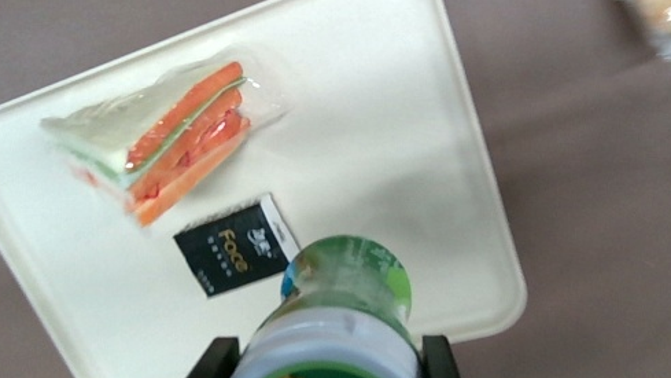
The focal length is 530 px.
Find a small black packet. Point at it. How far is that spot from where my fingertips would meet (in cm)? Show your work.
Where the fingertips would meet: at (333, 356), depth ≈ 15.5 cm
Small black packet: at (246, 245), depth ≈ 36.3 cm
Forward = object depth − fingertip depth = 36.3 − 15.5 = 20.8 cm
Right of the fingertips ≈ -7.3 cm
Down from the fingertips ≈ -0.4 cm
Total distance = √(forward² + right² + down²) = √(20.8² + (-7.3)² + (-0.4)²) = 22.0 cm
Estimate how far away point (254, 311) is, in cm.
41.1
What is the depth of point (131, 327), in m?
0.43
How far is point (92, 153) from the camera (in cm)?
28.2
